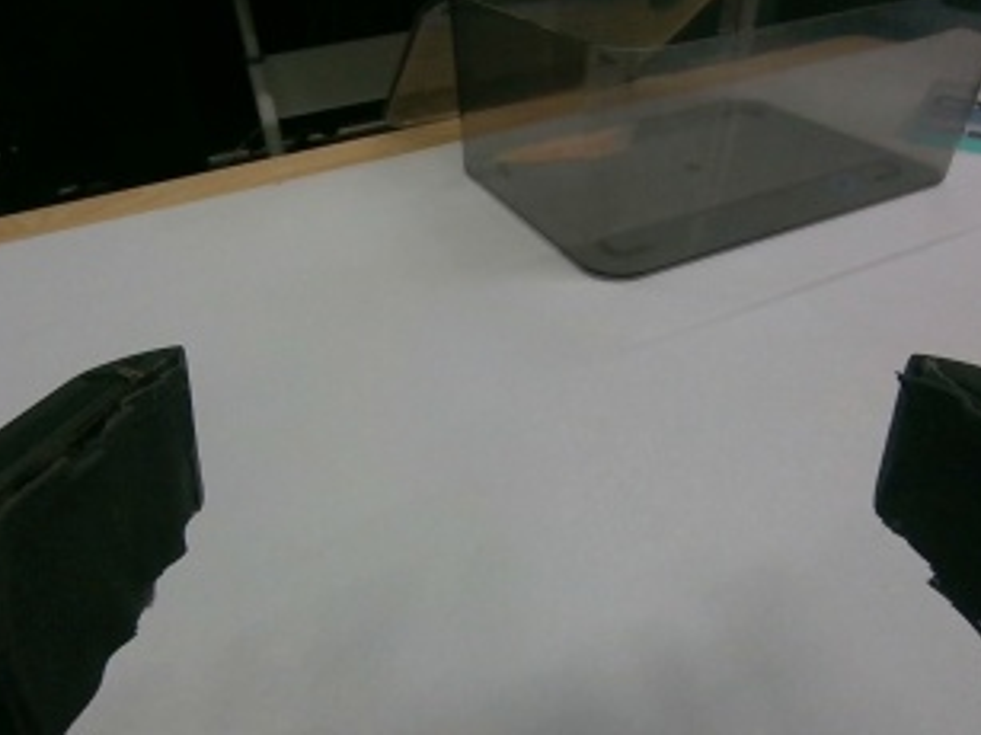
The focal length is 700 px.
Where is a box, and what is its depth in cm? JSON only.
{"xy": [704, 103], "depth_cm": 27.2}
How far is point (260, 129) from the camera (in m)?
1.671
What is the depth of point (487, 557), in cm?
19.9
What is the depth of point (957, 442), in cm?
7.9
